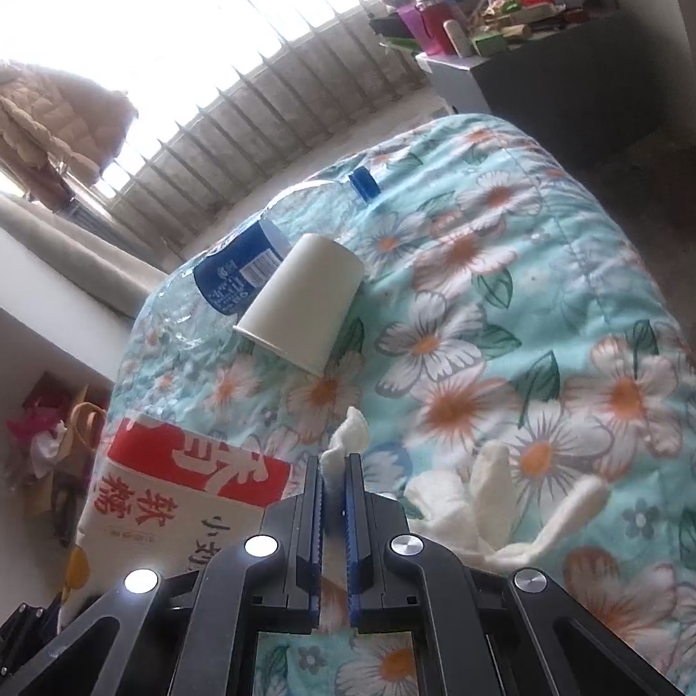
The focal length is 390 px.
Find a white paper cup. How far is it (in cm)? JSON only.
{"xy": [297, 312], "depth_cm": 23.9}
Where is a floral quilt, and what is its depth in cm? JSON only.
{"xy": [507, 312], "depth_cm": 19.7}
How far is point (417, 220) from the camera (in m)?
0.269
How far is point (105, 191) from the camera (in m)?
1.834
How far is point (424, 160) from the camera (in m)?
0.312
